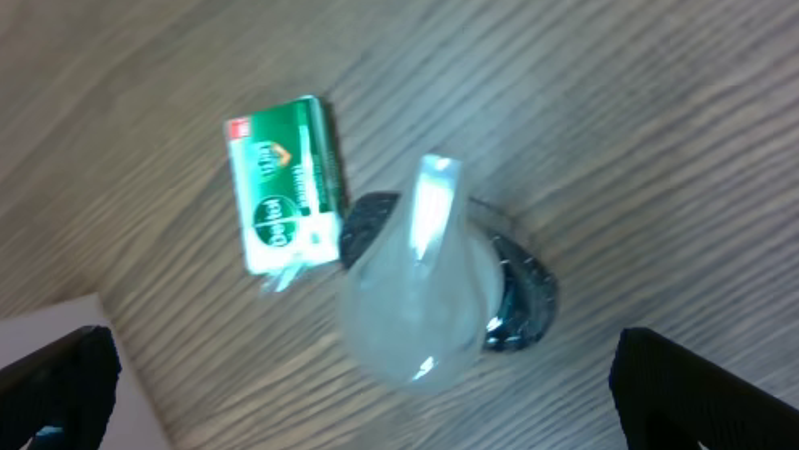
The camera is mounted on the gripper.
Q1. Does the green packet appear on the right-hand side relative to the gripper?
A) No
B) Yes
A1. A)

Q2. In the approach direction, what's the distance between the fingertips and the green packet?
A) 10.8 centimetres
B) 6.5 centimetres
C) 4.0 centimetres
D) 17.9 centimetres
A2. D)

